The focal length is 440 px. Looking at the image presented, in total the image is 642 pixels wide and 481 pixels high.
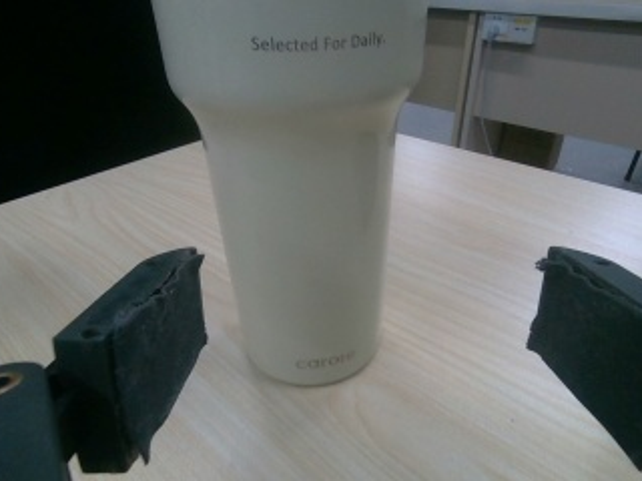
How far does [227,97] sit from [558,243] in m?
0.284

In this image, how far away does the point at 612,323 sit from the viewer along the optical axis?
2.91 inches

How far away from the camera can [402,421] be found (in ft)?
0.669

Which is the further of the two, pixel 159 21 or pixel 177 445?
pixel 177 445

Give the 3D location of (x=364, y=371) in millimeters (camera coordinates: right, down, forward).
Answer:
(23, 69, 229)

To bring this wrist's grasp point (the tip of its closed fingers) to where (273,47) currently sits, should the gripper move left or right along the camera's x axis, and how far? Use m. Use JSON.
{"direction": "left", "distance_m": 0.025}

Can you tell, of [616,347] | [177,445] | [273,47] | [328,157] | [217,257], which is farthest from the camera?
[217,257]

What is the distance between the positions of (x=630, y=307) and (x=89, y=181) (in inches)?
18.45

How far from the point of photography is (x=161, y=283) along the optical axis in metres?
0.080

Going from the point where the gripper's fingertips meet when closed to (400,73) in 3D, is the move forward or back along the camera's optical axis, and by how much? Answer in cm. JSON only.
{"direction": "forward", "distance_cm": 3.1}

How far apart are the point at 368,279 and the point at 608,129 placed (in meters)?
1.464

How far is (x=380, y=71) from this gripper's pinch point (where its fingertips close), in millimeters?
66

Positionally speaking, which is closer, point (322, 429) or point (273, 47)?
point (273, 47)

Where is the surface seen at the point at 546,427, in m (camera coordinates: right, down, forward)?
(0.105, 0.087, 0.198)

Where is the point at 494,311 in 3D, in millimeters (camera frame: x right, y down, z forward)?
(106, 43, 264)

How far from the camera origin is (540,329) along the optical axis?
9.5 centimetres

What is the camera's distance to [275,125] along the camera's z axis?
5.65 inches

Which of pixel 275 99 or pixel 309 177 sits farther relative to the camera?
pixel 309 177

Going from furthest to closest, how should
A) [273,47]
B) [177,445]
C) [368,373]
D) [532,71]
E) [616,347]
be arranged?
[532,71] > [368,373] > [177,445] > [273,47] > [616,347]

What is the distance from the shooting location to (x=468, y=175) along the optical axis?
0.429m

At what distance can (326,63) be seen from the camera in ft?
0.429

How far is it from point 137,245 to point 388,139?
0.239m

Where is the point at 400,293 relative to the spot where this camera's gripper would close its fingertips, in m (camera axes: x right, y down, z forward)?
(0.040, 0.028, 0.168)

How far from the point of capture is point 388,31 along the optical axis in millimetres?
133

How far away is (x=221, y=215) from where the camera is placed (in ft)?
0.613

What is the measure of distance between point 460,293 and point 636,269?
13.1 centimetres

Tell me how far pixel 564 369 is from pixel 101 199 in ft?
1.336
